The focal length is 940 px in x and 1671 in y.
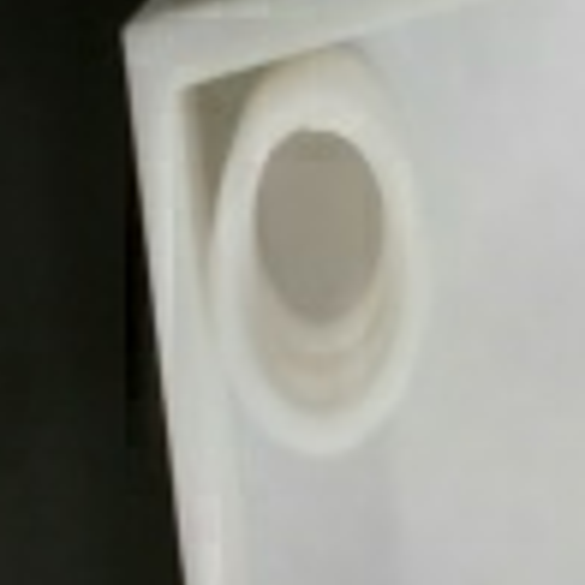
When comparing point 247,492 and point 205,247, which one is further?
point 247,492

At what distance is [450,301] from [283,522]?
0.04m

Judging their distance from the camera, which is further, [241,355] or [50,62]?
[50,62]

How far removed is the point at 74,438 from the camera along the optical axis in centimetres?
17.6

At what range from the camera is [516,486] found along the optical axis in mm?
176

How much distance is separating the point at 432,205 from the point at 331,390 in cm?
3.1

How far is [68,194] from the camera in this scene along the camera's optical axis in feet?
0.56

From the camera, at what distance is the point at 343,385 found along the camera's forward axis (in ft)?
0.50

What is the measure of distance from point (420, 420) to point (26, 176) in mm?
76

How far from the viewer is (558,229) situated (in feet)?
0.55

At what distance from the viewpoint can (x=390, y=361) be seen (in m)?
0.15

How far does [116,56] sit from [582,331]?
8.8cm

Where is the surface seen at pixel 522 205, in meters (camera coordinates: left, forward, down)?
(-0.041, 0.168, -0.009)

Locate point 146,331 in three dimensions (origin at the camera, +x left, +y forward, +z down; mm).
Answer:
(27, 173, 4)

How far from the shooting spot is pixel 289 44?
0.14 metres

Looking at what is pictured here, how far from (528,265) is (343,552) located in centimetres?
4.5

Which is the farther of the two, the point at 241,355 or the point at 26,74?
the point at 26,74

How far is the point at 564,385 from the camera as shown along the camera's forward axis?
173 millimetres

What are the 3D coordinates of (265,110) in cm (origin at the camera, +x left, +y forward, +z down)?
(0.4, 14.5, -1.6)

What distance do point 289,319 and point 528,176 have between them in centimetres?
4.5

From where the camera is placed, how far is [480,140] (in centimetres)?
16.6
